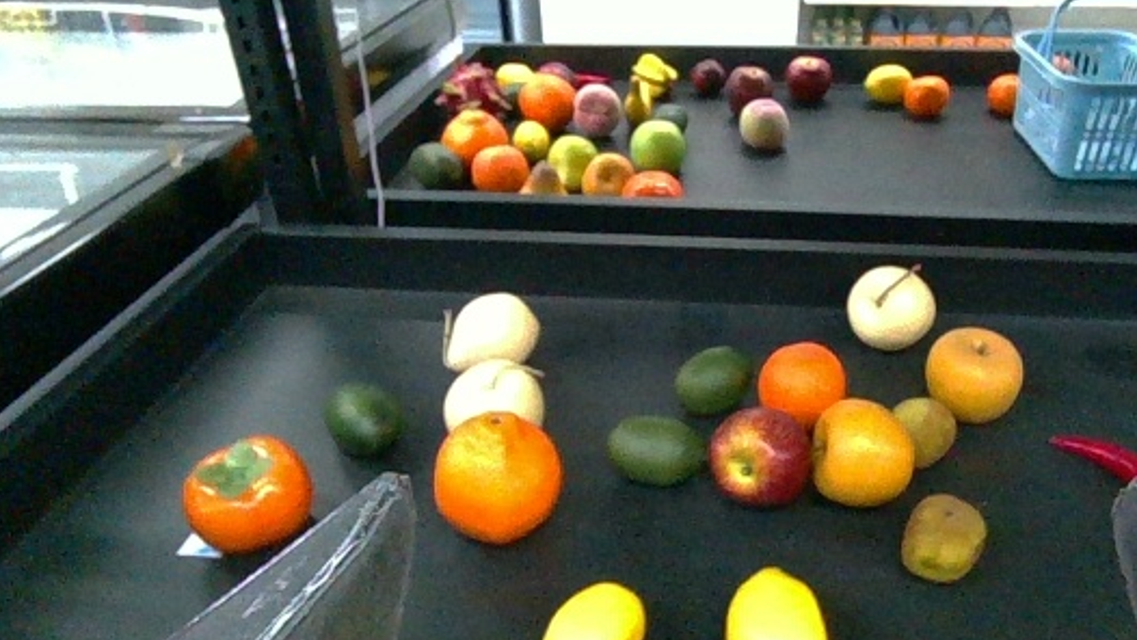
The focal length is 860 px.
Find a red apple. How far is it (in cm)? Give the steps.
Pixel: (757, 452)
Opposite edges: (759, 405), (759, 507)
Apparent span = 507 - 405 = 102 px
Real span ~ 8.0 cm
Distance from the camera = focal length * real span / apparent span = 860 * 8.0 / 102 = 67.5 cm
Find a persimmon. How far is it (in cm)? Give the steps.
Pixel: (247, 494)
Opposite edges: (229, 443), (264, 548)
Apparent span = sqrt((264 - 229)**2 + (548 - 443)**2) = 111 px
Real span ~ 8.3 cm
Distance from the camera = focal length * real span / apparent span = 860 * 8.3 / 111 = 64.3 cm
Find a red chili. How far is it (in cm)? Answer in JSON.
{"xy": [1114, 459], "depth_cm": 72.6}
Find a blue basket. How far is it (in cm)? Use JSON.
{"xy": [1107, 102], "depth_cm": 123.5}
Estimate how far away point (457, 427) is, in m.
0.68
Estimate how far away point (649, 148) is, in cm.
129.1
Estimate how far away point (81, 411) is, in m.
0.73
